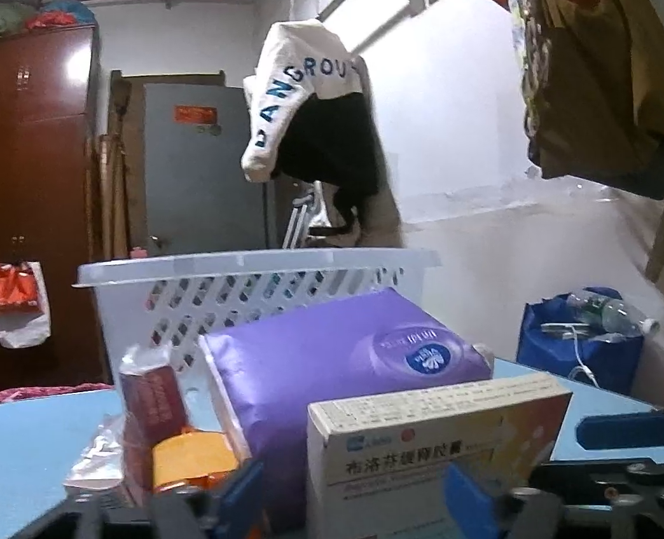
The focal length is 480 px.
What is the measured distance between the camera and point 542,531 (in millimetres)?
76

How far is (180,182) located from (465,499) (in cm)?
287.9

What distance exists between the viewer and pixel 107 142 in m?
2.67

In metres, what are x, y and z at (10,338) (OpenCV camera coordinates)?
(-1.665, 0.269, 2.030)

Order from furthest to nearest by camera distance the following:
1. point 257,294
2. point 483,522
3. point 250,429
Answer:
point 257,294
point 250,429
point 483,522

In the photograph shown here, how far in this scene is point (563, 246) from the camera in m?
0.91

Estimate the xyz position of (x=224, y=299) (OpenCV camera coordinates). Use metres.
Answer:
(-0.073, 0.019, 0.317)

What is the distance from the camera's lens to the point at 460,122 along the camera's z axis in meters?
1.22

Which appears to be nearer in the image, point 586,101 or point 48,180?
point 586,101

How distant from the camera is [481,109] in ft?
3.73

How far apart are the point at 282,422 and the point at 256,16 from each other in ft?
11.14

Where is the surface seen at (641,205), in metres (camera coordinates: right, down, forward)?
(0.557, -0.143, 0.734)

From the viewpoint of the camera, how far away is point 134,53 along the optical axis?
281.7 cm

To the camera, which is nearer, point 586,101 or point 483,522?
point 483,522

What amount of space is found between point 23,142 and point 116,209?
747 millimetres

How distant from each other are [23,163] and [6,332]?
890 mm

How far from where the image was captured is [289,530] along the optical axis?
0.649 ft

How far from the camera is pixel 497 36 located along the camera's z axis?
1045mm

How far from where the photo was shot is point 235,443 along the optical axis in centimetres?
19.8

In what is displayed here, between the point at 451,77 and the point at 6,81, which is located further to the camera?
the point at 6,81

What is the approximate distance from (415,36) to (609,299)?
1036 millimetres

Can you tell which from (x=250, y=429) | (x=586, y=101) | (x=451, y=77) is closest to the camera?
(x=250, y=429)

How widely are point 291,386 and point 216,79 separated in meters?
3.20
